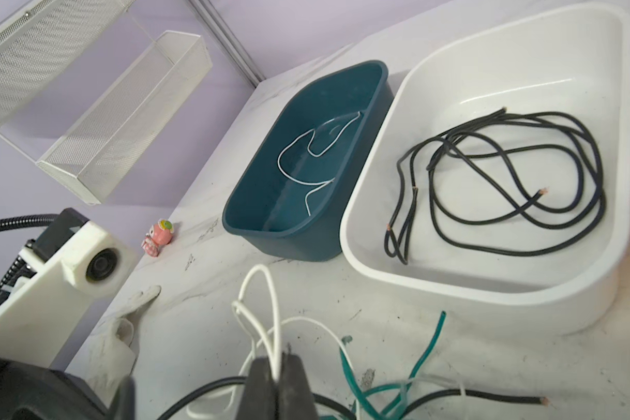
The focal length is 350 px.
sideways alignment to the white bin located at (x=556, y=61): 10 inches right
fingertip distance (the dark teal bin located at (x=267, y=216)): 14 inches
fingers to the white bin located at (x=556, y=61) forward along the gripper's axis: 10 inches
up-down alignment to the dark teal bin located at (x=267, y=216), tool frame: 6 inches down
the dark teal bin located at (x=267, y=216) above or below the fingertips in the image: above
